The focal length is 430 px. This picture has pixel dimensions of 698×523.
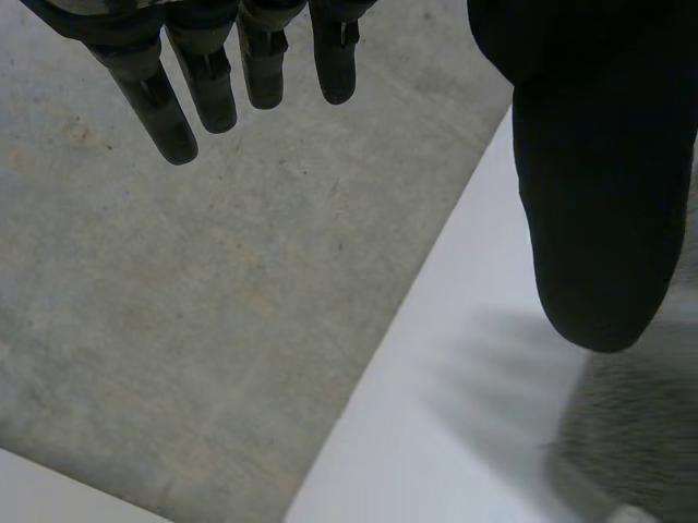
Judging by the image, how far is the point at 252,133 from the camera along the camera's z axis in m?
0.491

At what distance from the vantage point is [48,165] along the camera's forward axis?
1.471 ft

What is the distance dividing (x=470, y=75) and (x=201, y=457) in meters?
0.569

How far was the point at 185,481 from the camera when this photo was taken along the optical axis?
0.481 m

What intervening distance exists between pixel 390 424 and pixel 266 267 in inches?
8.70

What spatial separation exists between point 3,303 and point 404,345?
423 millimetres

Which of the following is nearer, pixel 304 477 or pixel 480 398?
pixel 480 398

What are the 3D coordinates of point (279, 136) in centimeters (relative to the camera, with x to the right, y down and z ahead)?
(-8.2, -15.0, 49.8)

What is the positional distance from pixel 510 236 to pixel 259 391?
12.74 inches

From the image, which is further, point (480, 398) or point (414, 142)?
point (414, 142)

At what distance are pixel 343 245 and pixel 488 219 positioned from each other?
16.9cm

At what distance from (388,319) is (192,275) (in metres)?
0.235

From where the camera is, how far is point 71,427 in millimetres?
456

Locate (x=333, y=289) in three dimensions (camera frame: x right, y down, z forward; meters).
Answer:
(-0.020, 0.029, 0.512)

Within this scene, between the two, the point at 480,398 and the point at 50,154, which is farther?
the point at 50,154

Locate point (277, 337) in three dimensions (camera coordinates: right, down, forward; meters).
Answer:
(-0.084, 0.084, 0.499)

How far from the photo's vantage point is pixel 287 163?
0.500m

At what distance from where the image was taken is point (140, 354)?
0.469 m

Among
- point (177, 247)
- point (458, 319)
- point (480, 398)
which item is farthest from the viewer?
point (177, 247)

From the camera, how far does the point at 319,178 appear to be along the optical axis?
1.667ft

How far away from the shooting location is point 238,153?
1.603 feet

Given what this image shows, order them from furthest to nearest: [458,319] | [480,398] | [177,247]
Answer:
[177,247]
[458,319]
[480,398]

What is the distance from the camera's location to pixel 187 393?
1.574 feet
